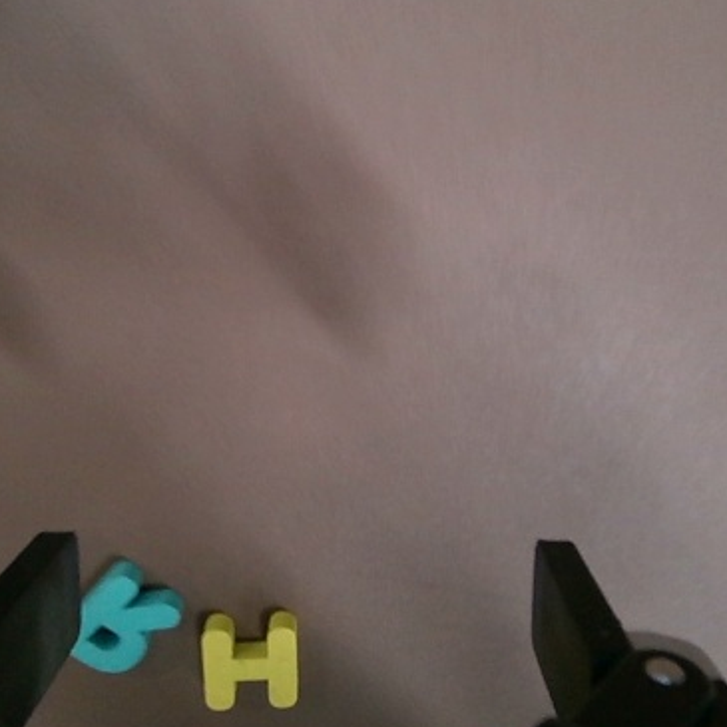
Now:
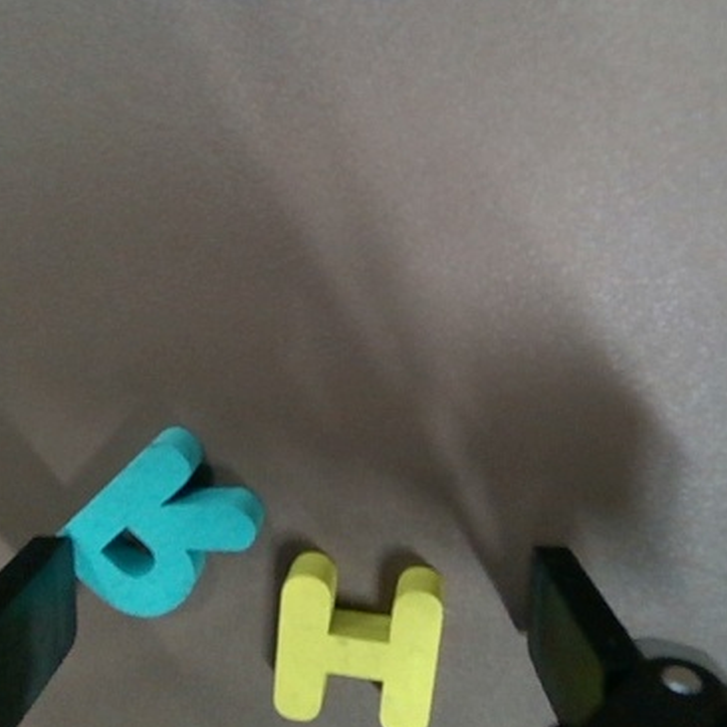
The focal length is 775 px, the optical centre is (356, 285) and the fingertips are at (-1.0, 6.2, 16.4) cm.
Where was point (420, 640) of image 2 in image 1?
[285, 653]
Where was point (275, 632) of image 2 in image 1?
[201, 665]
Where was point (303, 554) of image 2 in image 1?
[212, 615]
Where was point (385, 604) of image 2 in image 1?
[263, 635]
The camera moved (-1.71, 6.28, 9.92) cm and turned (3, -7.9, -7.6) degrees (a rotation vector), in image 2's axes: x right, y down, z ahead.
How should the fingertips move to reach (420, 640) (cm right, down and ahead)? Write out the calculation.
In image 1: (285, 653)
Lens distortion: small
Corrected for the turn = (285, 653) rotated by (-3, 7.9, 7.6) degrees = (340, 695)
Parallax in x = 340 - 420 = -80 px
Pixels from centre = 340 - 356 = -16 px
Depth = (focal length × move right - pixels from centre × move ahead) / parallax = (775 × (-1.71) - (-16) × 9.92) / (-80) = (-1325.25 - (-158.72)) / (-80) = -1166.53 / (-80) = 14.6 cm
Right of the camera = (x - centre x) × depth / focal length = (420 - 356) × 14.6 / 775 = 1.2 cm
Down from the camera = (y - centre y) × depth / focal length = (640 - 285) × 14.6 / 775 = 6.7 cm
From the fingertips = (right, down, depth) - fingertips = (1.2, 6.7, 14.6) - (-1.0, 6.2, 16.4) = (2.2, 0.5, -1.8) cm
Between the fingers? maybe
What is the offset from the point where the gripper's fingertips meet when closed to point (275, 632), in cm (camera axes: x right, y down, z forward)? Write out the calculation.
In image 1: (201, 665)
Lens distortion: small
Corrected for the turn = (201, 665) rotated by (-3, 7.9, 7.6) degrees = (255, 690)
Parallax in y = 690 - 632 = 58 px
Pixels from centre = 690 - 285 = 405 px
Depth = (focal length × move down - pixels from centre × move ahead) / parallax = (775 × 6.28 - 405 × 9.92) / 58 = (4867 - 4017.6) / 58 = 849.4 / 58 = 14.6 cm
Right of the camera = (x - centre x) × depth / focal length = (275 - 356) × 14.6 / 775 = -1.5 cm
Down from the camera = (y - centre y) × depth / focal length = (632 - 285) × 14.6 / 775 = 6.5 cm
From the fingertips = (right, down, depth) - fingertips = (-1.5, 6.5, 14.6) - (-1.0, 6.2, 16.4) = (-0.5, 0.3, -1.8) cm
Between the fingers? yes
